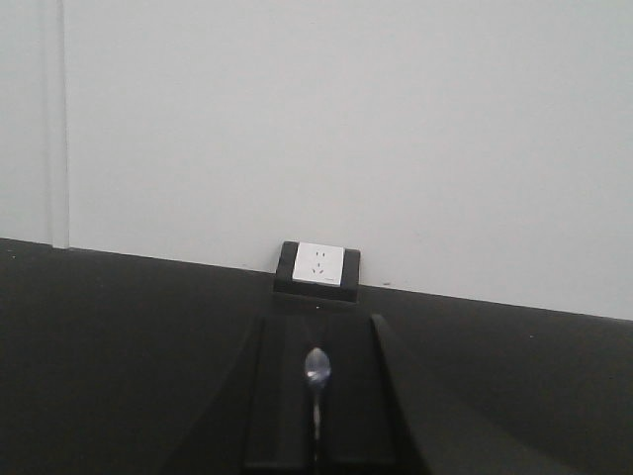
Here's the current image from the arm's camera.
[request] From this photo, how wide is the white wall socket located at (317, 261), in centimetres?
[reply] The span of the white wall socket located at (317, 261) from edge to edge is 8.5 cm.
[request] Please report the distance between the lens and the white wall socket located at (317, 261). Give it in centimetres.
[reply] The distance from the camera to the white wall socket located at (317, 261) is 87.6 cm.
